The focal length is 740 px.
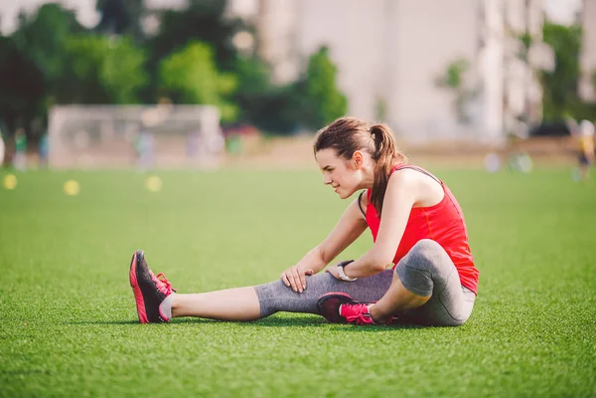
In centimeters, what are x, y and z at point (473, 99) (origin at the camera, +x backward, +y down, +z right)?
(-5841, -786, 1380)

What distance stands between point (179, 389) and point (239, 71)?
6273 centimetres

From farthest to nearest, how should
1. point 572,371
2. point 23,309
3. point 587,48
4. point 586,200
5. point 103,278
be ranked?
point 587,48, point 586,200, point 103,278, point 23,309, point 572,371

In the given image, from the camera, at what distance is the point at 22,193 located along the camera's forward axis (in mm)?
19625

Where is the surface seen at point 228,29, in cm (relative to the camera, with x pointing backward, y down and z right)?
(-6575, -1501, -612)

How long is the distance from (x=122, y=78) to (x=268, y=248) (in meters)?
49.0

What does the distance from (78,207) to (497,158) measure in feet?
105

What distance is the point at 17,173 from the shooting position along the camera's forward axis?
32250 mm

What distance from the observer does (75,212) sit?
14422 mm

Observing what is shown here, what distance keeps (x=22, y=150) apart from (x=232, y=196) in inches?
944

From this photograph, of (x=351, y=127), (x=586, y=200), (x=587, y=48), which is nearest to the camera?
(x=351, y=127)

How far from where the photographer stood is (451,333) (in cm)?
422

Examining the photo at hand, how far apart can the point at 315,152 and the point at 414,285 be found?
940 mm

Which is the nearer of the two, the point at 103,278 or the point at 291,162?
the point at 103,278

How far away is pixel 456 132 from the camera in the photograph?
190 feet

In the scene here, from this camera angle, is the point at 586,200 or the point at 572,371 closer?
the point at 572,371

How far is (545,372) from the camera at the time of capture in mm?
3402

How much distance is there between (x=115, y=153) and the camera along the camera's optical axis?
148 feet

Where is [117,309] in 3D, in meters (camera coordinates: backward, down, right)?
(-5.07, 0.76, -1.23)

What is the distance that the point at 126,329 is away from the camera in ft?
14.1

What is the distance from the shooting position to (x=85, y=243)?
9.57m

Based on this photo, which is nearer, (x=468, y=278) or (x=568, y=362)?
(x=568, y=362)

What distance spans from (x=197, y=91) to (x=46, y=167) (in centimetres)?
1615
